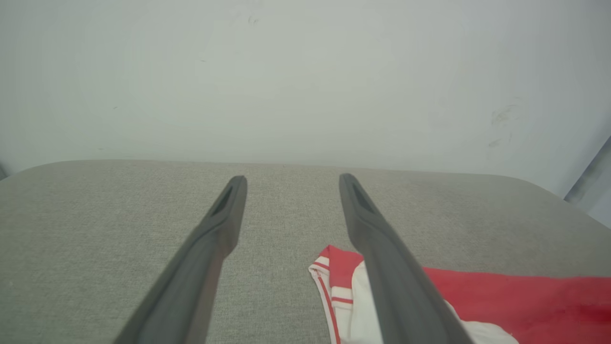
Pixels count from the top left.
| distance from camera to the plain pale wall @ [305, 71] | 552 mm |
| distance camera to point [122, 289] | 207 mm |
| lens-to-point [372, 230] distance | 74 mm |
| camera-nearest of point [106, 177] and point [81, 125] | Point [106, 177] |
